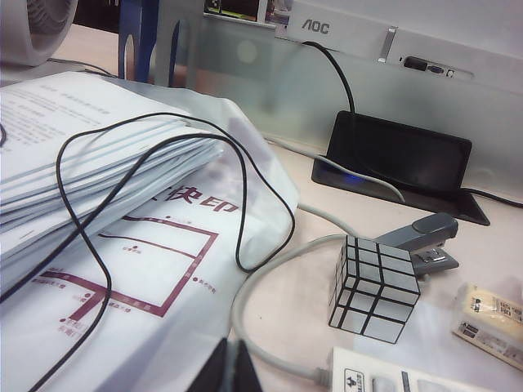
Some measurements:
the grey stapler seen at x=422, y=238 left/right from fingers: 6.4 inches right.
end effector advance needed to reach the grey stapler seen at x=422, y=238: 9.6 inches.
